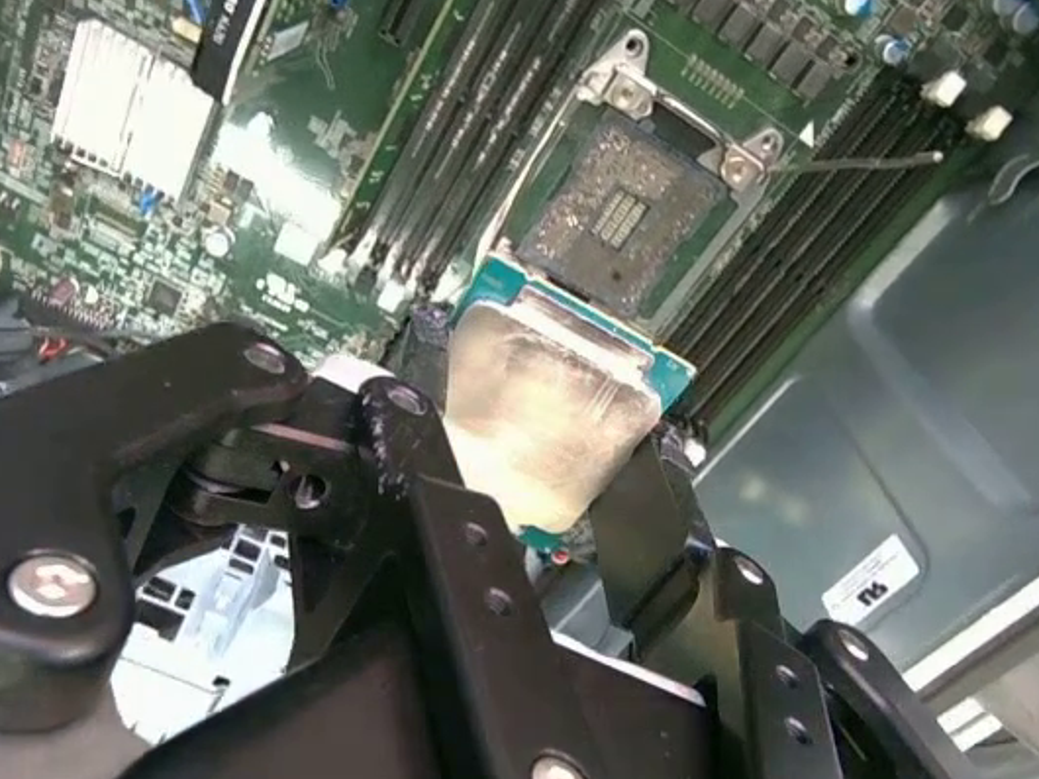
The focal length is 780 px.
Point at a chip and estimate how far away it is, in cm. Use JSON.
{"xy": [630, 201], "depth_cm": 26.8}
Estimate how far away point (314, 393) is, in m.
0.113
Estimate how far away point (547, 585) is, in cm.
39.7
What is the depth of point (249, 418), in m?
0.097
